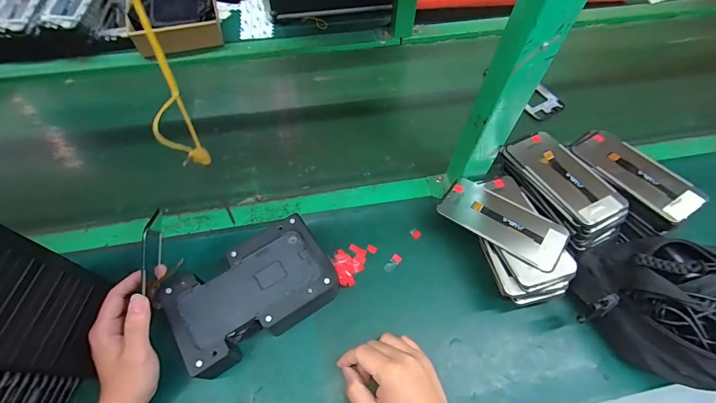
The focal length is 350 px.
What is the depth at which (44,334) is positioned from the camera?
12.93 inches

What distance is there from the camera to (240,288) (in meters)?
0.414

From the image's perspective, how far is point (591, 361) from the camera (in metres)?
0.432

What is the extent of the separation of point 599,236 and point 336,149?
412 millimetres

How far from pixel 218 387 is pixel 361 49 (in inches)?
26.45

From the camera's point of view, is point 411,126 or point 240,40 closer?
point 411,126

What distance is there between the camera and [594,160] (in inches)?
19.54

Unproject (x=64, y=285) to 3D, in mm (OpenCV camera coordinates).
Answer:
(-294, 84, 346)

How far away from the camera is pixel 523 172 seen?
49.1cm

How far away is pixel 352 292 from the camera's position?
470mm

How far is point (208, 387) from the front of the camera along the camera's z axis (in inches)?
16.01

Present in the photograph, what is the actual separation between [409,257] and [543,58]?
0.292 metres

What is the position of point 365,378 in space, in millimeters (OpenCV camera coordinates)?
(8, 207, 406)

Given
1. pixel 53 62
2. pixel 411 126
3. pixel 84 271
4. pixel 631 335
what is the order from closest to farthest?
pixel 84 271 → pixel 631 335 → pixel 411 126 → pixel 53 62

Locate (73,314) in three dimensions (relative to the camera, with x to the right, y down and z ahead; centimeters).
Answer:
(-29.6, 11.8, 35.9)

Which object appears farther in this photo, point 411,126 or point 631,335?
point 411,126

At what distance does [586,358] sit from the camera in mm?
433

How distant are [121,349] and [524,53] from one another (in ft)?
1.618

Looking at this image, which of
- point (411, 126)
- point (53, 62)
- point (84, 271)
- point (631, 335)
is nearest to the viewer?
point (84, 271)

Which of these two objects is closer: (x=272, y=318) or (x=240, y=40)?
(x=272, y=318)

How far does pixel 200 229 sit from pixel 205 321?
16.3 centimetres

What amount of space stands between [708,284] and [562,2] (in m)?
0.356

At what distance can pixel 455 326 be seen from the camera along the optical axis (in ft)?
1.470
